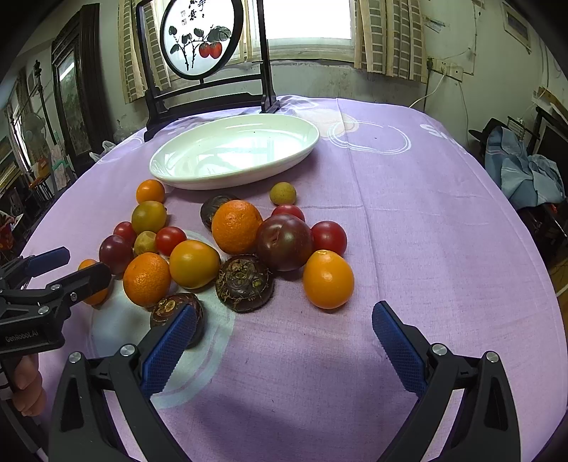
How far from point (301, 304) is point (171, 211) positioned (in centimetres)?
18.3

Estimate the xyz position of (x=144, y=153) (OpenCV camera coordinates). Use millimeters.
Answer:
(-303, -190, 372)

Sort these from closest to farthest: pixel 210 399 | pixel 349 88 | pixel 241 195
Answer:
1. pixel 210 399
2. pixel 241 195
3. pixel 349 88

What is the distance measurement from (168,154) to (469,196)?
459mm

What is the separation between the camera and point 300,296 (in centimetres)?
15.3

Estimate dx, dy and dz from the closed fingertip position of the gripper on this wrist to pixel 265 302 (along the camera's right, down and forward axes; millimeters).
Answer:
(-15, 5, 17)

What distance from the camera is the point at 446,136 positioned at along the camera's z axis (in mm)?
351

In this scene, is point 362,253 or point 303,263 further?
point 362,253

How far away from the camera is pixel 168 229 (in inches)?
6.96

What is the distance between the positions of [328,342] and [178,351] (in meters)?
0.09

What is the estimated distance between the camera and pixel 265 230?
14.7 cm

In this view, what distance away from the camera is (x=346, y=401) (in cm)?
10.0

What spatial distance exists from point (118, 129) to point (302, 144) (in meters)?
1.64

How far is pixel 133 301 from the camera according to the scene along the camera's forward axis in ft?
0.43

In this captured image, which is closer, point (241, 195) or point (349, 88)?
point (241, 195)

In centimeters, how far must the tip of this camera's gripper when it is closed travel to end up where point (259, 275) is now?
3.0

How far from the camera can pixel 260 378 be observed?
0.11m

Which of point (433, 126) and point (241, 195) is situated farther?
point (433, 126)

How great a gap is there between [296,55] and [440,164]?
0.94 m

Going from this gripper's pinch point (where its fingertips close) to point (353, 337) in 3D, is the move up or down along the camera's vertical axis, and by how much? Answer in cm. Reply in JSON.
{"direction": "down", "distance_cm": 2.6}

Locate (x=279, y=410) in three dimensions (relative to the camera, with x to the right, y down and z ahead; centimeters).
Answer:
(-0.4, 9.8, 10.0)

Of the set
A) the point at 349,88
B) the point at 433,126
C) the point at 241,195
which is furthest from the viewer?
the point at 349,88

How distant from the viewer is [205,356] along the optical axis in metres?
0.12

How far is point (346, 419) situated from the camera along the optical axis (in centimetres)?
9.2

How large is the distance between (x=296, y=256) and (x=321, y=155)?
208 mm

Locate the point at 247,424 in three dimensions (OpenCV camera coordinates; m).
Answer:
(-0.022, 0.107, 0.093)

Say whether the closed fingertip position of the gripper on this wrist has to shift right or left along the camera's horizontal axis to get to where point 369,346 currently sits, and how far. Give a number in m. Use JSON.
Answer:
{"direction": "right", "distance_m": 0.053}
